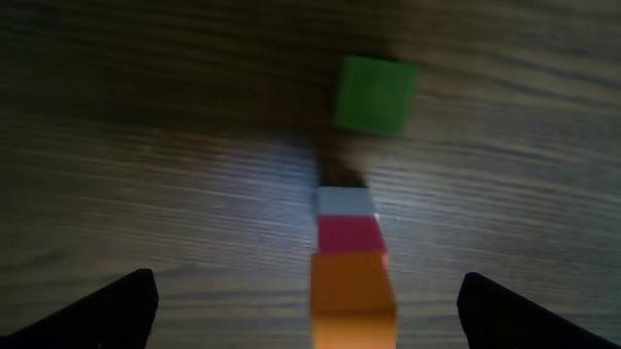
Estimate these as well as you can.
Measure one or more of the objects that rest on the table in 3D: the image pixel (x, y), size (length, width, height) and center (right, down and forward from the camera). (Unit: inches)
1. gray block: [330, 200], [1.0, 0.1, 1.0], [0.6, 0.5, 5.9] in

